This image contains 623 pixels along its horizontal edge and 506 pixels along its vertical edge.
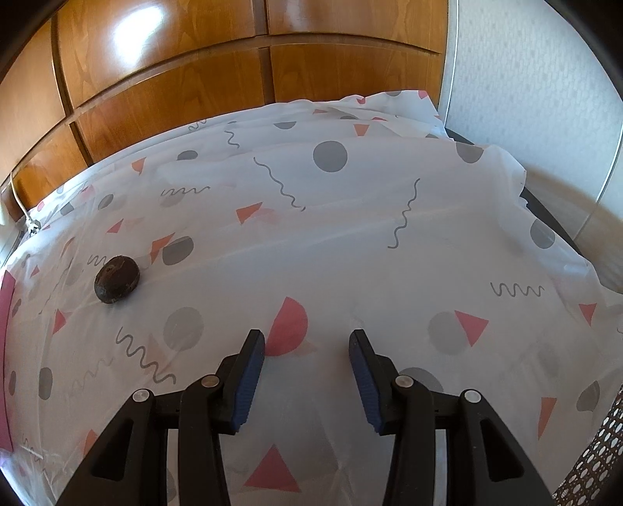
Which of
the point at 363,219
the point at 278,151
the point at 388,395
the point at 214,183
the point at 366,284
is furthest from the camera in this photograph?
the point at 214,183

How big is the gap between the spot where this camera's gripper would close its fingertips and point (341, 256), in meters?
0.062

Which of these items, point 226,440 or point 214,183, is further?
point 214,183

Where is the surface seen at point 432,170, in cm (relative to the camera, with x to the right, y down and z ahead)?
(11.5, -9.1, 18.1)

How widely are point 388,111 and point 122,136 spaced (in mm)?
476

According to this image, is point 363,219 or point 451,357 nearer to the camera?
point 451,357

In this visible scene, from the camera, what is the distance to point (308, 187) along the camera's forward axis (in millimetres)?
211

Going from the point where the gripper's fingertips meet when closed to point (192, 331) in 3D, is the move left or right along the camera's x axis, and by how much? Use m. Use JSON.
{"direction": "left", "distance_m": 0.071}

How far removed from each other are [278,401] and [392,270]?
4.24 inches

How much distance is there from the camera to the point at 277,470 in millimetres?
83

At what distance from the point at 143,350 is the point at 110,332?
41mm

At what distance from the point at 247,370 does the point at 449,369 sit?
0.108 meters

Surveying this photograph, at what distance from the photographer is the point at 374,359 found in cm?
8.9

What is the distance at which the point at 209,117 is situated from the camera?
33.6 cm

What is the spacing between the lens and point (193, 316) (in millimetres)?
139

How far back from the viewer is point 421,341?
12.2cm

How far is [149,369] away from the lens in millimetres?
116

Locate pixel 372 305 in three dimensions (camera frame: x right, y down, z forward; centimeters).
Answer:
(4.0, 2.0, 13.9)

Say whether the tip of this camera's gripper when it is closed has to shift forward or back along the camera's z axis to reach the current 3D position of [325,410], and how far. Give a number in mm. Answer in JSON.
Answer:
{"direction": "back", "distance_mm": 26}

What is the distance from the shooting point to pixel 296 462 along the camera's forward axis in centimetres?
8.6

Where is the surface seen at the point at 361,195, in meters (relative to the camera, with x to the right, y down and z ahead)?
(0.049, -0.067, 0.200)

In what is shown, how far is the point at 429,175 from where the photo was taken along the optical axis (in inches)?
7.23

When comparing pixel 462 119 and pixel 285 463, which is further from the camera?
pixel 462 119

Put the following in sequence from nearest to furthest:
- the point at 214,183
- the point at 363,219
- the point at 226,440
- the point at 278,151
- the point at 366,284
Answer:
the point at 226,440
the point at 366,284
the point at 363,219
the point at 278,151
the point at 214,183

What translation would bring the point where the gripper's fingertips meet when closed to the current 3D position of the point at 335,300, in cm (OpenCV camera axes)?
(1.7, -1.9, 1.3)

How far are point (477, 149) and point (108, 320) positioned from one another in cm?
35.0

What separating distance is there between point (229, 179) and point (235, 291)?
0.474 feet
